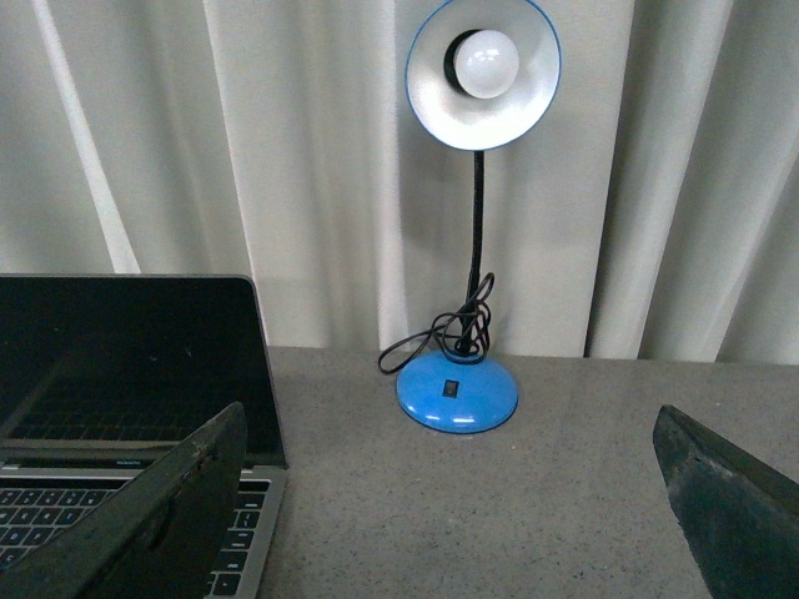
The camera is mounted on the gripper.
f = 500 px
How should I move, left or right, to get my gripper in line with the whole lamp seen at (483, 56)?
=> Right, that's it.
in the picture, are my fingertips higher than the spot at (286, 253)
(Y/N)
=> N.
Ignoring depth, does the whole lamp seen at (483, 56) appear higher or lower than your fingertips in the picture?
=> In the picture, the whole lamp seen at (483, 56) appears higher than the fingertips.
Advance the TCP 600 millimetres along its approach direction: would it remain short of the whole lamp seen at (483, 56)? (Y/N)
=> N.
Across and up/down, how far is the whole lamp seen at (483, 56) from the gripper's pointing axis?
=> You'd move 52 millimetres to the right and 46 millimetres up.
